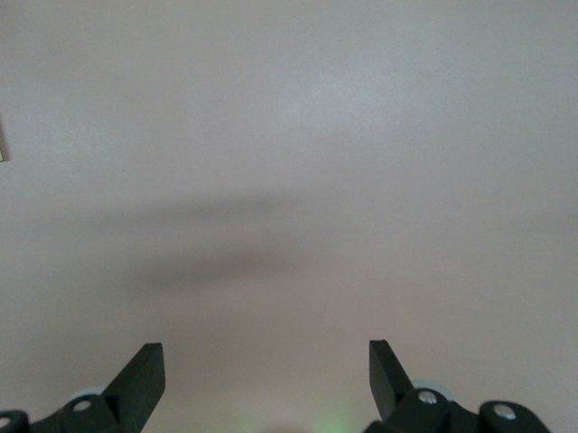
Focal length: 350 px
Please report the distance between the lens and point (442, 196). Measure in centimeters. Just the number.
55.4
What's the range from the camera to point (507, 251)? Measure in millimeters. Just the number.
573
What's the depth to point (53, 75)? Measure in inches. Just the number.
20.4
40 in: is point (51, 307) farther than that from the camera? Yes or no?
no
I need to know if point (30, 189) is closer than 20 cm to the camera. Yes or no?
no
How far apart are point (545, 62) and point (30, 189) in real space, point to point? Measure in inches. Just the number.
32.1
